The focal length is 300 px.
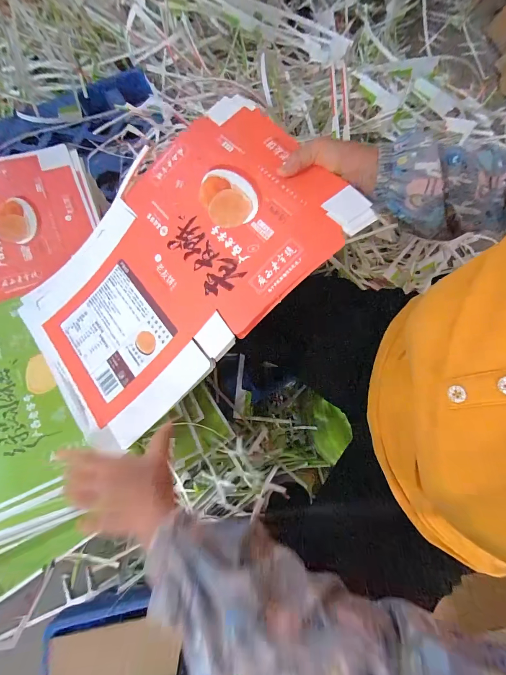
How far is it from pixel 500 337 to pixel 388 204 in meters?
0.249

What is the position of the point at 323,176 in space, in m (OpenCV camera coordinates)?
(0.087, -0.199, 0.366)

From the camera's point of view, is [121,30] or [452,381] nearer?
[452,381]

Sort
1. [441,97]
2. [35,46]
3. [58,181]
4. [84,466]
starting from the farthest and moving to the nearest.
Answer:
1. [35,46]
2. [441,97]
3. [58,181]
4. [84,466]

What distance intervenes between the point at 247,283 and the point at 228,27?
41.50 inches

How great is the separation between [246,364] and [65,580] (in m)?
0.596

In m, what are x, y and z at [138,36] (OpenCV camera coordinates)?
(-0.330, -0.869, 0.855)

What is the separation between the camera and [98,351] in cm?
43.7

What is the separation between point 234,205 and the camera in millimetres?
379

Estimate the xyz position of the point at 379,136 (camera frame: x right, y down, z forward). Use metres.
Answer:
(0.331, -0.528, 0.776)

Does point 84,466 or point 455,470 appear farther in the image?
point 84,466

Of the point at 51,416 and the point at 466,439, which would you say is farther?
the point at 51,416

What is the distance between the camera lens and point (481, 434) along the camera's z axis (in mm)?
198

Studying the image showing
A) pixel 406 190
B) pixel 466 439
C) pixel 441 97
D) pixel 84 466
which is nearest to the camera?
pixel 466 439

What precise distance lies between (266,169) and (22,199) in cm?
48.4

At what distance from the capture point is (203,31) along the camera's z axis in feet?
2.955

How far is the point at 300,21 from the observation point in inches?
39.63

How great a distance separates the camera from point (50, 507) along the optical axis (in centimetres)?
41.2

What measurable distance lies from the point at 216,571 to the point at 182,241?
361 millimetres

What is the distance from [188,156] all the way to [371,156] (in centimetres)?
25.1

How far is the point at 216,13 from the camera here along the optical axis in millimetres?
888

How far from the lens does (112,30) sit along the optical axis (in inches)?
37.19

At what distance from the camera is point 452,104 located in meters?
0.704
